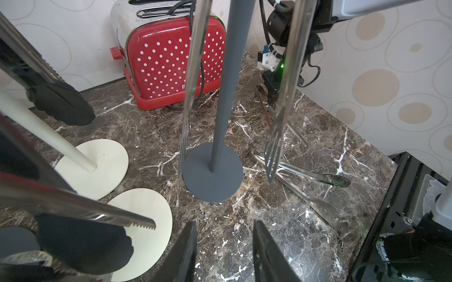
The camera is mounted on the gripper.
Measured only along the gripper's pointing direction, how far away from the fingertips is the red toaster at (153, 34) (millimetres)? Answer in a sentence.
Moving straight along its axis, the tool tip reaches the level of the red toaster at (153, 34) after 304 millimetres.
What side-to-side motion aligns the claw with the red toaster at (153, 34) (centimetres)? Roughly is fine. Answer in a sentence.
Laterally, the red toaster at (153, 34) lies away from the gripper tips by 14 centimetres left.
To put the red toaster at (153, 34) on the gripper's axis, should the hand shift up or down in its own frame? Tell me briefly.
It's up in the gripper's frame.
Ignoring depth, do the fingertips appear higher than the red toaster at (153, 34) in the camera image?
No.
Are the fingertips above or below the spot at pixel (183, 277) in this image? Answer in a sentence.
The fingertips appear above the spot at pixel (183, 277) in the image.
